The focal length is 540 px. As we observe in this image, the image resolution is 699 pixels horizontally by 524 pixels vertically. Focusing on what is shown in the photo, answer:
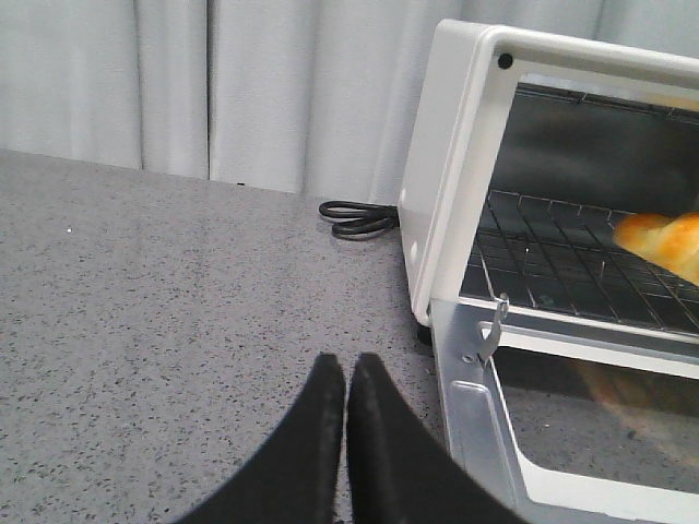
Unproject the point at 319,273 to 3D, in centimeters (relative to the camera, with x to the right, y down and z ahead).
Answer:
(-2.5, 2.8, 44.6)

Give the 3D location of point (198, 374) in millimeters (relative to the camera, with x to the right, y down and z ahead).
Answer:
(-87, 77, 309)

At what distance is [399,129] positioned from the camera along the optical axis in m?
0.586

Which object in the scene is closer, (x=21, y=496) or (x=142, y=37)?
(x=21, y=496)

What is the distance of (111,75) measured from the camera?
568 millimetres

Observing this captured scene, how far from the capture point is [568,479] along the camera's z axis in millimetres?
226

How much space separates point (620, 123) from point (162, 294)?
0.408 m

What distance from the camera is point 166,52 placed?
21.93 inches

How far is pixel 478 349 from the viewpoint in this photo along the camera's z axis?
0.980ft

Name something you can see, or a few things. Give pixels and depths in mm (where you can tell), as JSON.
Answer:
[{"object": "oven", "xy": [442, 195], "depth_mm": 315}, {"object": "black power cord", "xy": [359, 217]}]

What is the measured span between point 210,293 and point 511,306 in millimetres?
211

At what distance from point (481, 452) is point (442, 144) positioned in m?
0.177

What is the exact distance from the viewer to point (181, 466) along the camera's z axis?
9.84 inches

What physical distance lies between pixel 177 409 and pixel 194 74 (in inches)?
15.35

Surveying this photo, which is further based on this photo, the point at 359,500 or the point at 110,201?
the point at 110,201

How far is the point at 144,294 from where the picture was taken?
1.245ft

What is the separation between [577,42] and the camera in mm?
269

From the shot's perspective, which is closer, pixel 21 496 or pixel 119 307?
pixel 21 496
